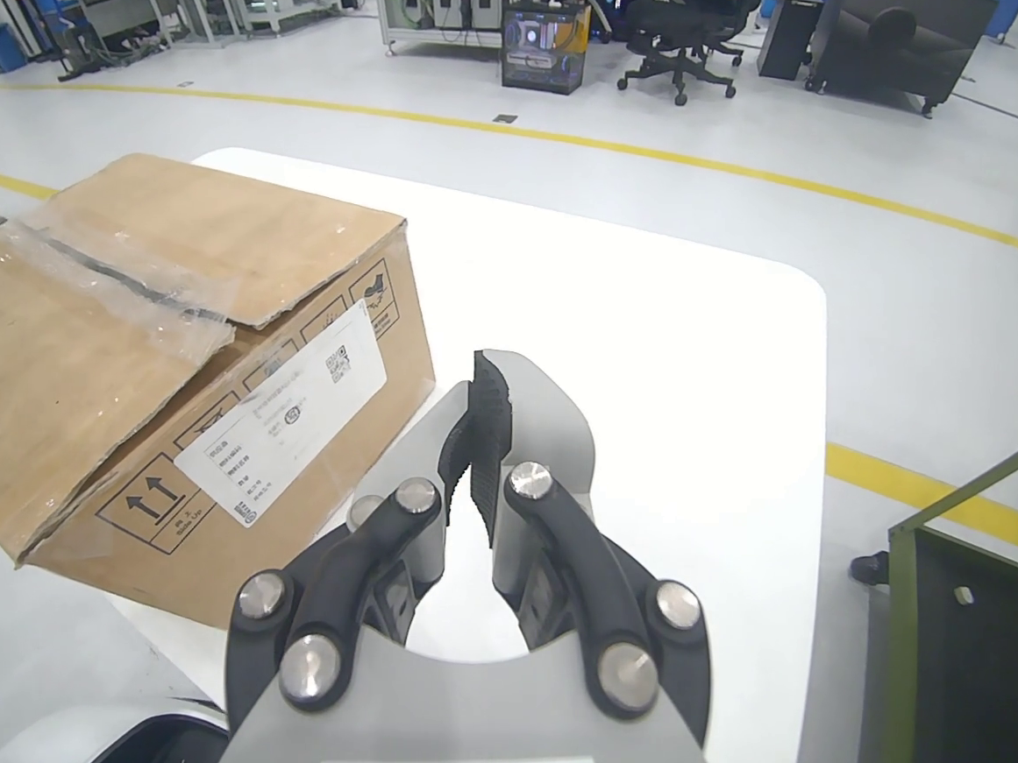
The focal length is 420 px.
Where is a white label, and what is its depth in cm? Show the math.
Position in the image: (246, 459)
Edge pixels: (209, 494), (377, 348)
Size in the image = √((377 − 209)² + (494 − 348)²) = 223 px
Actual size ≈ 12.6 cm
Distance = focal length × actual size ÷ size in the image = 420 × 12.6 ÷ 223 = 23.7 cm
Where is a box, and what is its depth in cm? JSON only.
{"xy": [168, 308], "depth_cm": 20.9}
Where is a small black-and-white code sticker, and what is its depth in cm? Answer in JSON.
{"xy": [337, 363], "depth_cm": 25.3}
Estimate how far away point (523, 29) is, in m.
2.374
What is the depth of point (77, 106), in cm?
291.4
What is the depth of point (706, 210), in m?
1.662
